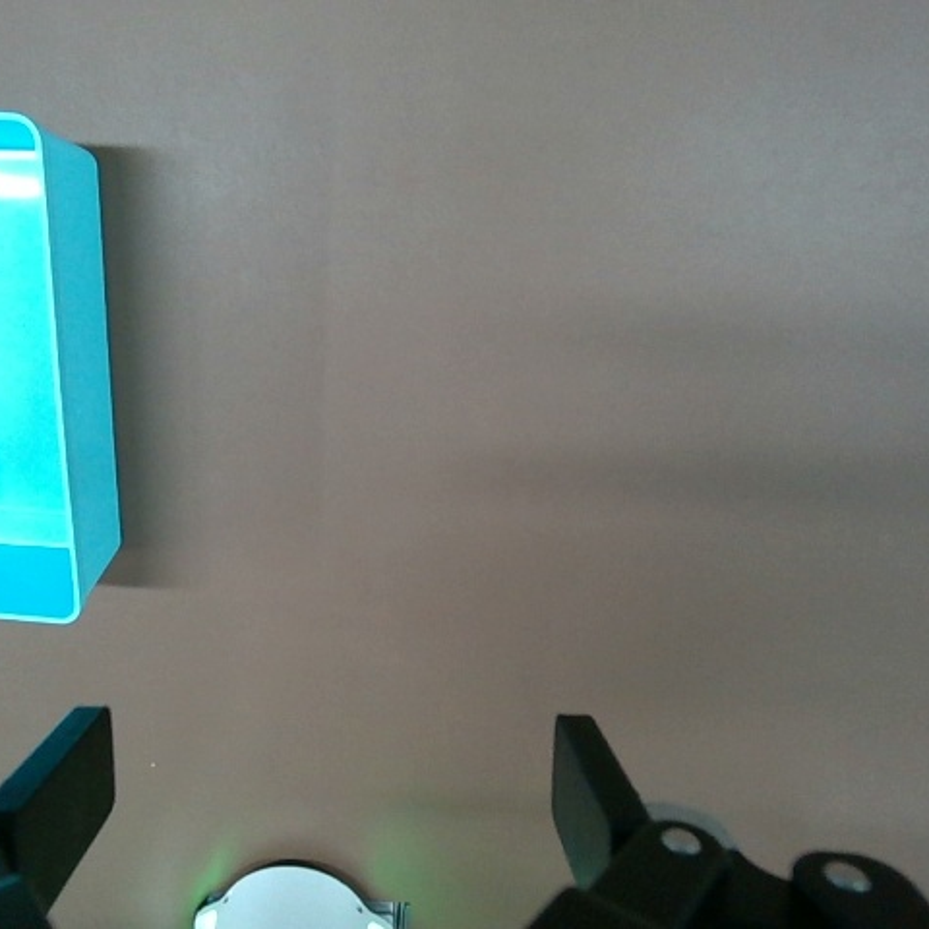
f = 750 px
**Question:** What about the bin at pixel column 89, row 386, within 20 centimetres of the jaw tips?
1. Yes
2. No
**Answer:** 2

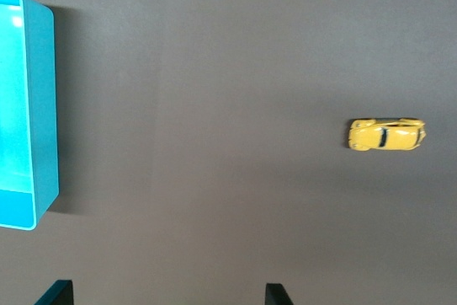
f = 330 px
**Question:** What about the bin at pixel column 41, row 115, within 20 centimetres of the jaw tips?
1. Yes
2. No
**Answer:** 2

